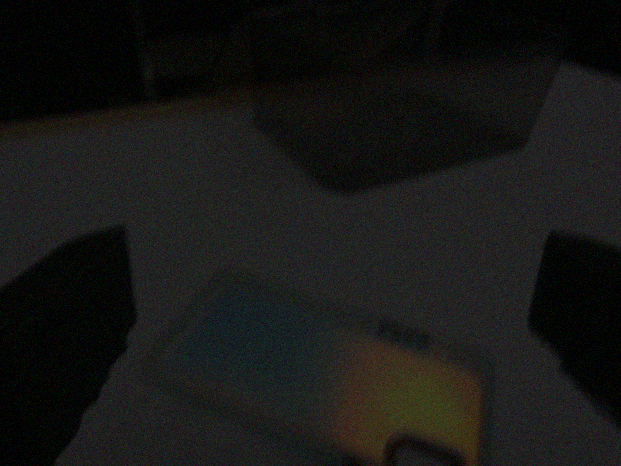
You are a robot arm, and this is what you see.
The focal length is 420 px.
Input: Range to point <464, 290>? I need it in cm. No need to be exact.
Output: 25
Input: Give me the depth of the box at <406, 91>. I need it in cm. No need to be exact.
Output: 29
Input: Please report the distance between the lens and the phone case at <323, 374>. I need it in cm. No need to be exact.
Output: 20
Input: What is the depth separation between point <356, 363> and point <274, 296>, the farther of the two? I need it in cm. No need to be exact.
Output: 3
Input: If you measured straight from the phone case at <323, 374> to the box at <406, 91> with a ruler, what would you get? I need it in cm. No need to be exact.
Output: 20
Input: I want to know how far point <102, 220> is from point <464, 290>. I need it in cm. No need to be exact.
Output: 24
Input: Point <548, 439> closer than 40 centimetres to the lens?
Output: yes
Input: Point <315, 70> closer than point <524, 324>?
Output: no
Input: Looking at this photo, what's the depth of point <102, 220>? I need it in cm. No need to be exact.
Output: 28
